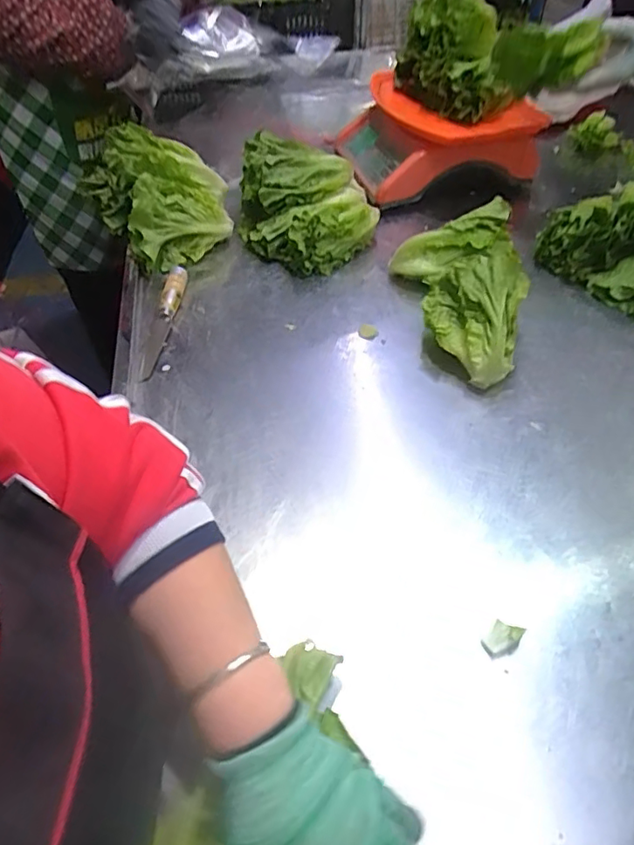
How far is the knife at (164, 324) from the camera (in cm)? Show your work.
Edges: (181, 266), (144, 381)
True size across the view ≈ 16.1 cm
Size in the image = √((181 - 144)² + (381 - 266)²) = 121 px
Focal length ≈ 550 px
Distance = focal length × true size / size in the image = 550 × 16.1 / 121 = 73.2 cm
